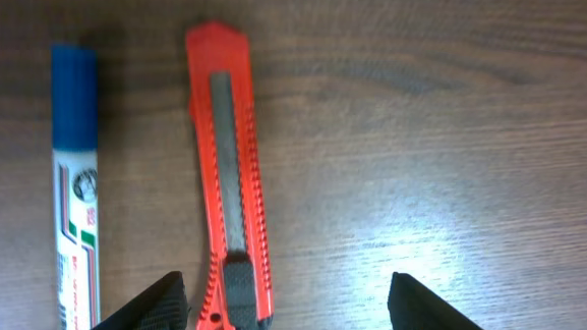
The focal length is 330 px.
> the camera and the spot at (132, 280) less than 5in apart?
No.
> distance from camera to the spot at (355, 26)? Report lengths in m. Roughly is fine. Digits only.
0.14
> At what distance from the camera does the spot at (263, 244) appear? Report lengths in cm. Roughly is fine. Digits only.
15
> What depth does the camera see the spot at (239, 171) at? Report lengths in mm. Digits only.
143
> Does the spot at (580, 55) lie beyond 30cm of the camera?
No.
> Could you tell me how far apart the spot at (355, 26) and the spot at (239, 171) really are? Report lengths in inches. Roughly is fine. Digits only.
3
